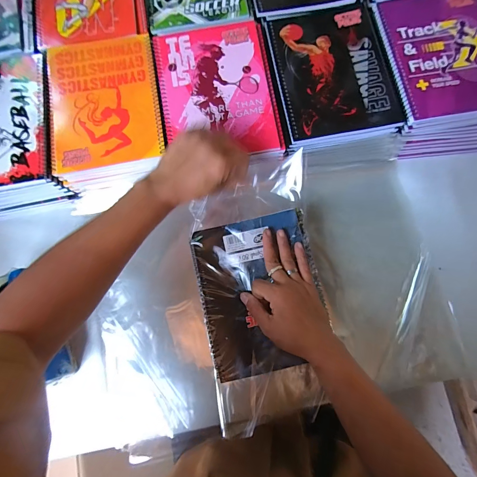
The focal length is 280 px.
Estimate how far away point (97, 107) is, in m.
0.393
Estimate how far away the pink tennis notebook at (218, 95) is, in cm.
39.0
